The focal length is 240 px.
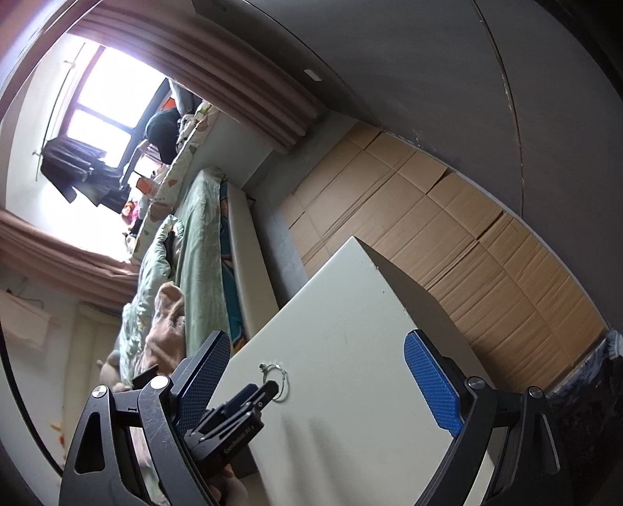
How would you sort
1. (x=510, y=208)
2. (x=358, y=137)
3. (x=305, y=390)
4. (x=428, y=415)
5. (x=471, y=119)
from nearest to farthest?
(x=428, y=415) → (x=305, y=390) → (x=471, y=119) → (x=510, y=208) → (x=358, y=137)

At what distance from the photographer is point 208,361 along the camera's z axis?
9.1 centimetres

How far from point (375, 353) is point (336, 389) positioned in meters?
0.061

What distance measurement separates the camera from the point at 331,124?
127.2 cm

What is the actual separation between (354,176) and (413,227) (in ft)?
1.341

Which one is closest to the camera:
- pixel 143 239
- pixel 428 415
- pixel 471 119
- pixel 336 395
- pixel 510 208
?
pixel 428 415

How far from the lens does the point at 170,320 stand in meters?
0.578

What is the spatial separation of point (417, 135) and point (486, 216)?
37.1 centimetres

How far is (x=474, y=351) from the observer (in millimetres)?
465

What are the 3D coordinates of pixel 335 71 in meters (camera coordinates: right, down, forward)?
(0.077, -0.743, 0.679)

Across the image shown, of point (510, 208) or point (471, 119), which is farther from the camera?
point (510, 208)

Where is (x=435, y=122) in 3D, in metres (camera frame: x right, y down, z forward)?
(0.327, -0.395, 0.504)

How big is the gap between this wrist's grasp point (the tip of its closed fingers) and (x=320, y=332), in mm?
143

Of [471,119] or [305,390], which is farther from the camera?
[471,119]

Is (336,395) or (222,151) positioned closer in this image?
(336,395)

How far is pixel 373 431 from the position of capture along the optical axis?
0.181 metres

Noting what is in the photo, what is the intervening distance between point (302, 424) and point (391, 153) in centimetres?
96.8

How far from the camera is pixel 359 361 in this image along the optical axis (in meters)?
0.221

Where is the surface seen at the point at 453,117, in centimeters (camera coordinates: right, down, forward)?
(32.1, -35.0, 40.9)

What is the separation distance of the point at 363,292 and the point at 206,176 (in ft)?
4.414

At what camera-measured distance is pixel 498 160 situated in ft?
1.263

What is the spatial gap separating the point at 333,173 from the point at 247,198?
0.723 metres

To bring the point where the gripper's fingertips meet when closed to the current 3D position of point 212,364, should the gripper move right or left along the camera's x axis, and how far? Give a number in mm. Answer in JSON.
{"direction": "left", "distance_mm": 46}

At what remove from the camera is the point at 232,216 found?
1127mm

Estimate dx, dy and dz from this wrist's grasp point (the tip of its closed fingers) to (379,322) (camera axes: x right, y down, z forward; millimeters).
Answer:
(60, 16, 90)

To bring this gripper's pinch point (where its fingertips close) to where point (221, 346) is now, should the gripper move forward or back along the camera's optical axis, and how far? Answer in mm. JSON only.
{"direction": "back", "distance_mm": 27}

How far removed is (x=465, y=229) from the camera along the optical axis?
1.899 ft
